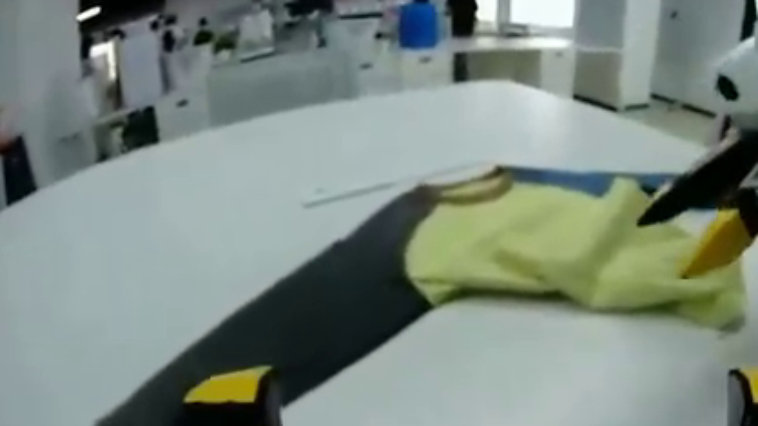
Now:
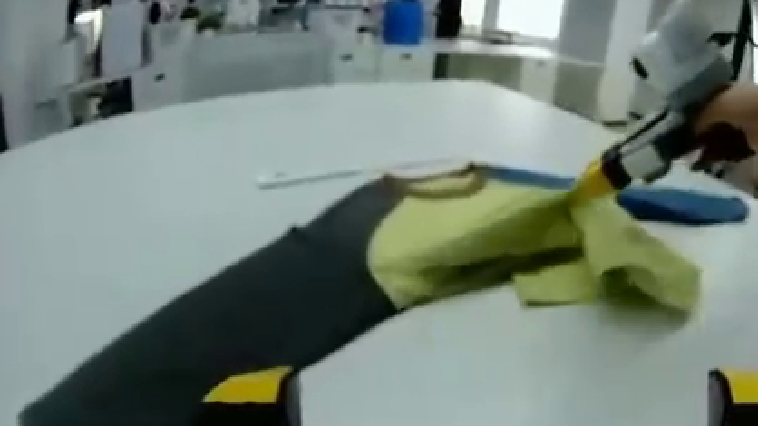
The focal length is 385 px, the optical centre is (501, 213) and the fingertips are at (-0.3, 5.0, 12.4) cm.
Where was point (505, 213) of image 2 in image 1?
[534, 213]
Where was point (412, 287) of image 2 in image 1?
[451, 291]
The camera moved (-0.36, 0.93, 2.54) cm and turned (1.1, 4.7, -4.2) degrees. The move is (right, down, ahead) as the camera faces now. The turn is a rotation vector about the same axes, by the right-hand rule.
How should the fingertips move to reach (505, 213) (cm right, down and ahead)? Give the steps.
Match in image 1: (534, 213)
Lens distortion: small
With the camera's turn undone = (534, 213) rotated by (-1.1, -4.7, 4.2) degrees = (502, 222)
Disparity in y = 222 - 213 = 9 px, too small to triangulate
Depth by eye: about 32.4 cm
Right of the camera = (x - centre x) * depth / focal length = (505 - 501) * 32.4 / 385 = 0.3 cm
Down from the camera = (y - centre y) * depth / focal length = (213 - 213) * 32.4 / 385 = 0.0 cm
From the fingertips = (right, down, depth) - fingertips = (0.3, 0.0, 32.4) - (-0.3, 5.0, 12.4) = (0.6, -5.0, 20.0) cm
If I closed now, would that point be between the fingertips? no
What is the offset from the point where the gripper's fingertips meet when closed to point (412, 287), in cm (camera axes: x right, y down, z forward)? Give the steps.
Match in image 1: (451, 291)
Lens distortion: small
With the camera's turn undone = (451, 291) rotated by (-1.1, -4.7, 4.2) degrees = (412, 295)
Disparity in y = 295 - 287 = 8 px, too small to triangulate
Depth by eye: about 28.1 cm
Right of the camera: about -6.7 cm
Down from the camera: about 5.6 cm
From the fingertips = (right, down, depth) - fingertips = (-6.7, 5.6, 28.1) - (-0.3, 5.0, 12.4) = (-6.4, 0.6, 15.7) cm
If I closed now, would that point be between the fingertips? no
